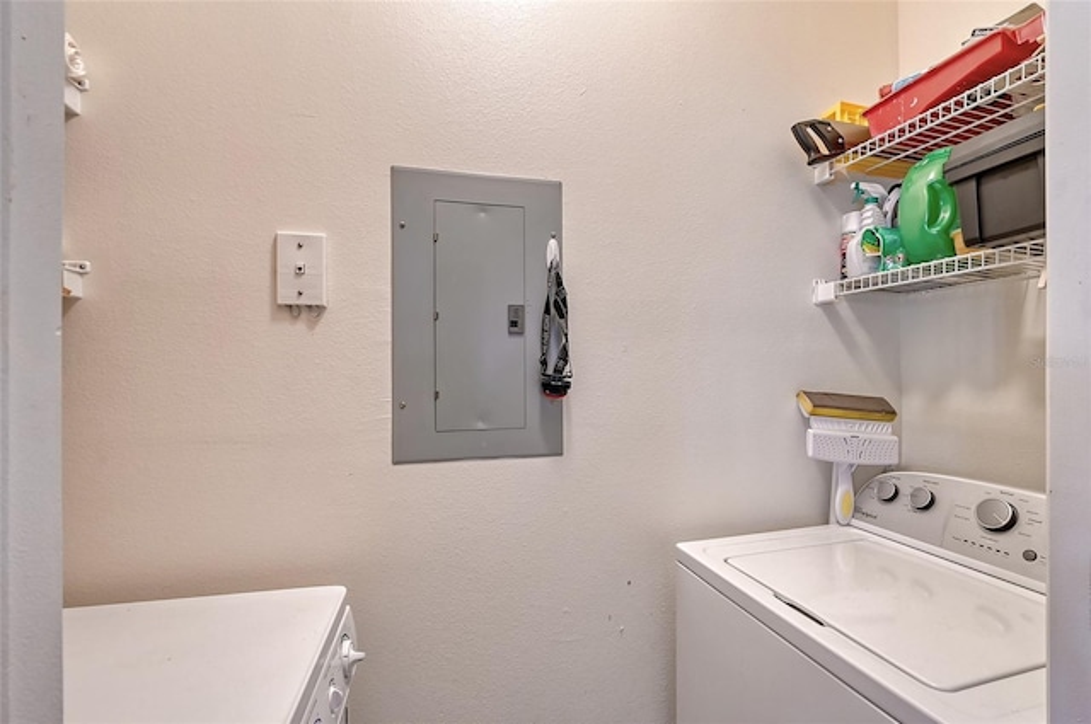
| the point at (607, 178) or the washer lid seen at (911, 609) farther away | The point at (607, 178) |
| point-to-point distance the washer lid seen at (911, 609)–the red plastic container seen at (958, 74) | 0.898 m |
| lens-to-red plastic container seen at (958, 74) distance | 0.991 m |
| the point at (421, 67) distance from lens | 1.120 m |
| the point at (7, 551) compared to the point at (885, 331), nearer | The point at (7, 551) |
| the point at (7, 551)–the point at (885, 331) distance | 1.538 m |
